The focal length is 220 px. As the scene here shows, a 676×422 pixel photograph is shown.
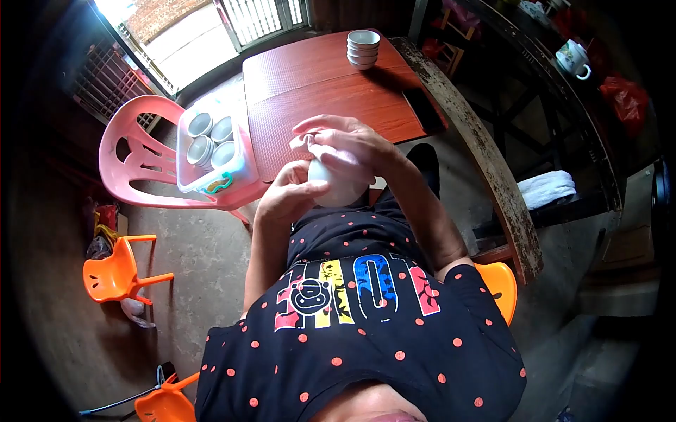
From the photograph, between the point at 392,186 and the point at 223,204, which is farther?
the point at 223,204

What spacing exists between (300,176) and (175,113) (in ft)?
2.23

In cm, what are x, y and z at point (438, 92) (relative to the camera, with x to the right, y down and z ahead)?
(36.0, -42.1, 63.8)

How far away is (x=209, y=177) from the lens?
1.681 feet

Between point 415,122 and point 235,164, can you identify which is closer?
point 235,164

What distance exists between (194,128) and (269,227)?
558 millimetres

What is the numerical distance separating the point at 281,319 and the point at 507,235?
0.71m

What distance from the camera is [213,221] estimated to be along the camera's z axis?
112.2 centimetres

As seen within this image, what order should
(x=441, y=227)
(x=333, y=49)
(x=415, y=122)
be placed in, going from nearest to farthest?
(x=441, y=227) → (x=415, y=122) → (x=333, y=49)

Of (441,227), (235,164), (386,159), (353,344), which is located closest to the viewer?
(353,344)

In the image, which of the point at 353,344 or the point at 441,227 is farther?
the point at 441,227

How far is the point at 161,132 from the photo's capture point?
118.5cm

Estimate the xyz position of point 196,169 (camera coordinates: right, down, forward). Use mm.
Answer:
(-533, -152, 678)

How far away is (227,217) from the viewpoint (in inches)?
44.12

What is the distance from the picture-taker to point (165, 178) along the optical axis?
536mm

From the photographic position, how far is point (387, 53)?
626 millimetres

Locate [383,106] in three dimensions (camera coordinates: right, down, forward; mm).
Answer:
(137, -310, 589)

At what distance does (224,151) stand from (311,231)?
1.263 feet

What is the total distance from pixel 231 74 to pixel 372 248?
6.097 feet

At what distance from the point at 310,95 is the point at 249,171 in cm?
30.1

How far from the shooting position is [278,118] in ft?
1.95

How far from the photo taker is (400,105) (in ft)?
1.94

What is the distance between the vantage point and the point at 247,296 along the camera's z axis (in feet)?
1.18
